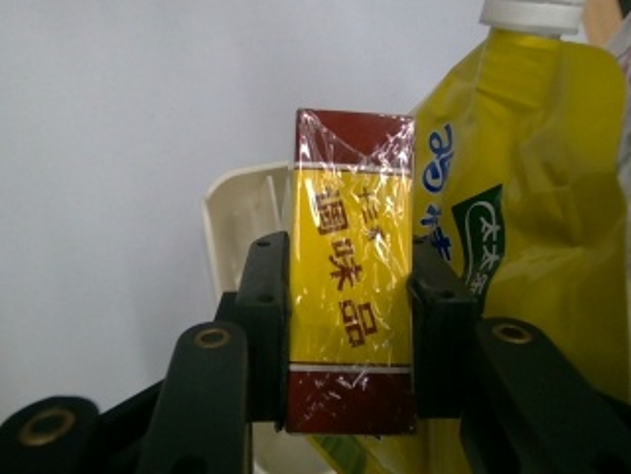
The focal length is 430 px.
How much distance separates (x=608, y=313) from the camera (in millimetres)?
80

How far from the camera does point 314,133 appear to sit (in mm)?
90

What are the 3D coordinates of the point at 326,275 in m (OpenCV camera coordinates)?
(0.002, 0.008, 0.088)

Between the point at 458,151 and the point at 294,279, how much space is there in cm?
6.8

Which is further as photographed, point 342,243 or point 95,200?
point 95,200

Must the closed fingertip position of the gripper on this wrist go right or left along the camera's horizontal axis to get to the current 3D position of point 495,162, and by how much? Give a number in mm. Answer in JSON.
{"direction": "right", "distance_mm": 40}

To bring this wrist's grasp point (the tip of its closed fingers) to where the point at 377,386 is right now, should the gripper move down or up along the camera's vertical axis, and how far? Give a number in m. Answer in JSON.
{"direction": "down", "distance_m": 0.023}

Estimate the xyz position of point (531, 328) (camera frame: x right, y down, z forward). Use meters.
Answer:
(0.036, 0.016, 0.073)

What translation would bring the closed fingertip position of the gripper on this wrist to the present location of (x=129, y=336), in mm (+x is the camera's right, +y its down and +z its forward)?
(-112, 51, 130)

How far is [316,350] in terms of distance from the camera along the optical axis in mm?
85

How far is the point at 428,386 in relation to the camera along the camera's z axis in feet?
0.27

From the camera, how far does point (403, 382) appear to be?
0.278 feet

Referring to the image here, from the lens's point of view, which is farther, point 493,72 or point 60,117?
point 60,117

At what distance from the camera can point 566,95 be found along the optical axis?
9.4 centimetres

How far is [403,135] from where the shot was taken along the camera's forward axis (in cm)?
9.1

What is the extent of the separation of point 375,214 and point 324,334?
0.03 m

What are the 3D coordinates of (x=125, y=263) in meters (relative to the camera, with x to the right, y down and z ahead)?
(-0.111, 0.016, 0.247)

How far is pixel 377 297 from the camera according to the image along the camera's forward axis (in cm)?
8.7

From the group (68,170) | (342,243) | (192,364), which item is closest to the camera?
(192,364)

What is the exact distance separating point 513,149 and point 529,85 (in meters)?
0.01

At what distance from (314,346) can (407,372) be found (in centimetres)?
1.9

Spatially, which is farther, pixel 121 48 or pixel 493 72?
pixel 121 48

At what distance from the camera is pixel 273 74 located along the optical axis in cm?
28.6

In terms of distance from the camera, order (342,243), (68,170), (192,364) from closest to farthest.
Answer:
(192,364)
(342,243)
(68,170)

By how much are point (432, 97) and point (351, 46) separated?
18.0 cm

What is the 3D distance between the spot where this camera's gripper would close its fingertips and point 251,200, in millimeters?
133
